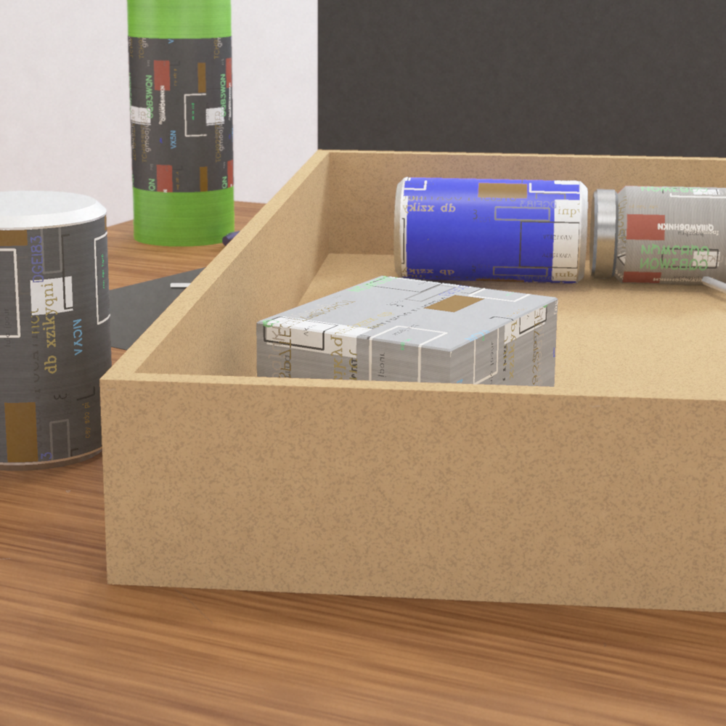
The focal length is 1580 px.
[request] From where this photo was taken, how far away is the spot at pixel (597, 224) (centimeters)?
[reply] 100
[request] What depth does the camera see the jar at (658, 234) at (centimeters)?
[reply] 100
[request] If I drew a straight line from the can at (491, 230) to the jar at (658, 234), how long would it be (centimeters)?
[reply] 11
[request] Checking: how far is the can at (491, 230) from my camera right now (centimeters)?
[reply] 100
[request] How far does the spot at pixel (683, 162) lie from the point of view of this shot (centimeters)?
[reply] 108
